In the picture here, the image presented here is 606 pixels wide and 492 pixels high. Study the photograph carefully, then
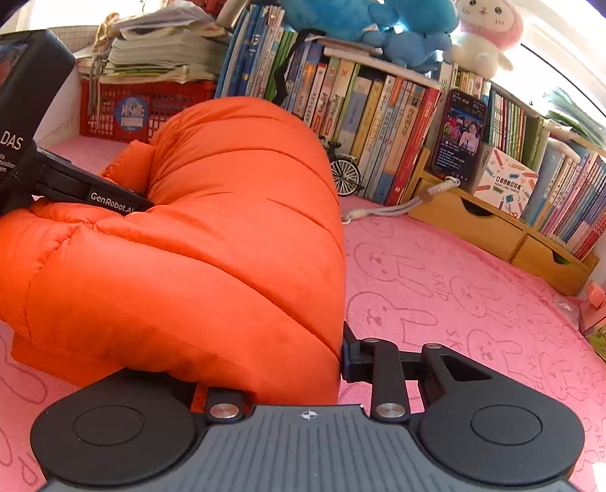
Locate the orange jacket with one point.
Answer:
(211,242)

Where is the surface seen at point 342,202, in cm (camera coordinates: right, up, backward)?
(5.3, 9.3, -44.6)

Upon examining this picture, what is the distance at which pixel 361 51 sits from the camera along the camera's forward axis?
0.366 m

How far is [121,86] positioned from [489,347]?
737 millimetres

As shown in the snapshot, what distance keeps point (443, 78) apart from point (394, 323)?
0.433 m

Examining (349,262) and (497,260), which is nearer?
(349,262)

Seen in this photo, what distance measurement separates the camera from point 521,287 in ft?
1.310

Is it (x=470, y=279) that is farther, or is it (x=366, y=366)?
(x=470, y=279)

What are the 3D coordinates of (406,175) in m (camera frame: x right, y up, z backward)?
(0.160, 0.139, -0.434)

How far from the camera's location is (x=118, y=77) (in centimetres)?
31.5

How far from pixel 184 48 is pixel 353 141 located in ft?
1.106

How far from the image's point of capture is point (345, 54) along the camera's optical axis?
363 millimetres

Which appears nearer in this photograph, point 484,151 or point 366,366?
point 366,366

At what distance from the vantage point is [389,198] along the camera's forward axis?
0.465 m

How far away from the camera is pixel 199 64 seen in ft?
1.195

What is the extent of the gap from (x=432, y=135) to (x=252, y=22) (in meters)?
0.359

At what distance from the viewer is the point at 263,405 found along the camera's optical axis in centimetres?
5.8

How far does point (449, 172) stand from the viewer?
0.418 meters
